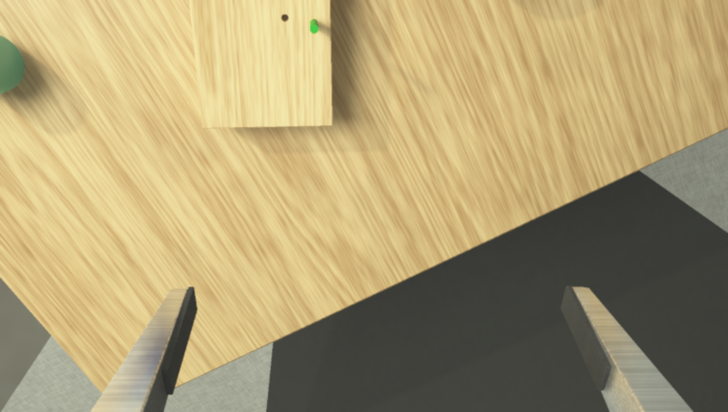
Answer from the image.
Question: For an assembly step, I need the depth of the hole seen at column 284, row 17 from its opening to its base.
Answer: 7 mm.

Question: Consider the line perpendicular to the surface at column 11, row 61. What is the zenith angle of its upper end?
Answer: 90 deg.

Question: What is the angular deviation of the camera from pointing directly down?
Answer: 24 deg.

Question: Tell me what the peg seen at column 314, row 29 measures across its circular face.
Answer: 5 mm.

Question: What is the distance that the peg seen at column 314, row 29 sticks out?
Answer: 26 mm.

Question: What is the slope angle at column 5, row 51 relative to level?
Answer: 90 deg.

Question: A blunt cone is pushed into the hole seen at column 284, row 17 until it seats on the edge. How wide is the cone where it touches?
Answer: 4 mm.

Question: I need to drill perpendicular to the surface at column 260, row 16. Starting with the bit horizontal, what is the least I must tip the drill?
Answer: 90 deg.

